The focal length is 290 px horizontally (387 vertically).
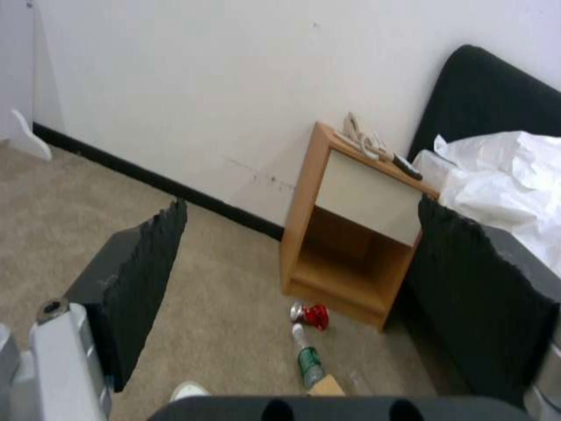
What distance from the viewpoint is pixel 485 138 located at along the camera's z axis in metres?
1.030

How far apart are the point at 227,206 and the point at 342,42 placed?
2.244ft

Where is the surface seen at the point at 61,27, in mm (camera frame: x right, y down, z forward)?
(-823, -507, 1051)

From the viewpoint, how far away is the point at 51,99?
3.669 feet

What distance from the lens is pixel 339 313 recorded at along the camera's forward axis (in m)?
1.039

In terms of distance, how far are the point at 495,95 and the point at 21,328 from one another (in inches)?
60.46

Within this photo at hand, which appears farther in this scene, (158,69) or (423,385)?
(158,69)

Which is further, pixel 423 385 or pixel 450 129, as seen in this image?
pixel 450 129

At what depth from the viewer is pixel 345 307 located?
1039 mm

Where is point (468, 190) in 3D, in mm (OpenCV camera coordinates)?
(518, -37, 783)

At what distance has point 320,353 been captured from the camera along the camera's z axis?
2.831 ft

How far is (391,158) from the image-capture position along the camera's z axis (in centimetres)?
98.6

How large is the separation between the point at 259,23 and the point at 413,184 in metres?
0.701

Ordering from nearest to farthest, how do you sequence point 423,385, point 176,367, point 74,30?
point 176,367 < point 423,385 < point 74,30

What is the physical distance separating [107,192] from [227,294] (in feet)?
1.857

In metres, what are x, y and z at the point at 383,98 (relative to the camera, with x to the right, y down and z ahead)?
(0.407, -0.332, 1.137)

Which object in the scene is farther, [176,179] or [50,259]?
[176,179]

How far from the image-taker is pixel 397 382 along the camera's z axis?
888 mm

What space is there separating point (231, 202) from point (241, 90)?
1.177 feet

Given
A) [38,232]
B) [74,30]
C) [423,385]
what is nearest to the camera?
[38,232]

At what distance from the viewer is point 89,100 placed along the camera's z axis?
44.22 inches

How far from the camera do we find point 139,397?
57.0 centimetres

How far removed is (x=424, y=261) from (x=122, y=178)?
47.22 inches
